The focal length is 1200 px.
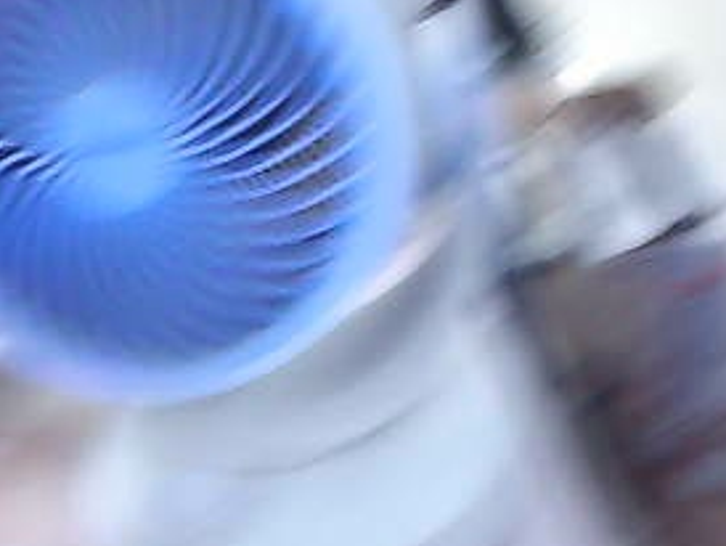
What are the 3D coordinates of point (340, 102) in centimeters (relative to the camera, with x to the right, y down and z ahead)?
(-0.8, -5.8, 40.4)

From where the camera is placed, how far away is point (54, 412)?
673 millimetres

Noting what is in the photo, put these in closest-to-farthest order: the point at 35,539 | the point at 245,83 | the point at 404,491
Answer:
the point at 245,83 < the point at 404,491 < the point at 35,539

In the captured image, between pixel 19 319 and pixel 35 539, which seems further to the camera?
pixel 35 539

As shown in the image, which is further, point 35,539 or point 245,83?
point 35,539

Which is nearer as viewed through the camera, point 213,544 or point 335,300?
point 335,300

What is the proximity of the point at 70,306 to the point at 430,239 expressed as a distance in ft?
0.502

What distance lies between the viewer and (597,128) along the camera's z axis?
1.507 metres

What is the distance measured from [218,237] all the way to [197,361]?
0.158 feet

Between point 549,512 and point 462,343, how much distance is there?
8.8 cm

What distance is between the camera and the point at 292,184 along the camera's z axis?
41.7 centimetres

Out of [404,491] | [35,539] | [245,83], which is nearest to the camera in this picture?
[245,83]

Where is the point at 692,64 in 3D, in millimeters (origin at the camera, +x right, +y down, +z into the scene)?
(678, -428, 2462)

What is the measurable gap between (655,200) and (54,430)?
2.820 feet

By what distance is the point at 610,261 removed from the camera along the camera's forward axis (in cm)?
134.1

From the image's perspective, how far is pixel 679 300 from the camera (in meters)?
1.373

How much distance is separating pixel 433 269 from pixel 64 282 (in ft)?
0.529

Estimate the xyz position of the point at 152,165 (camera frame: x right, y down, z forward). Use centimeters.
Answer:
(-7.4, -3.8, 41.9)

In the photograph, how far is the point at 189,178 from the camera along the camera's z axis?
16.52 inches

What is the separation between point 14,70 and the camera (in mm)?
424

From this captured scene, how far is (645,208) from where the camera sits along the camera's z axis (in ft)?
4.467

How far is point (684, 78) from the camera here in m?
2.416

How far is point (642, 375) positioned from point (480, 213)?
966 mm
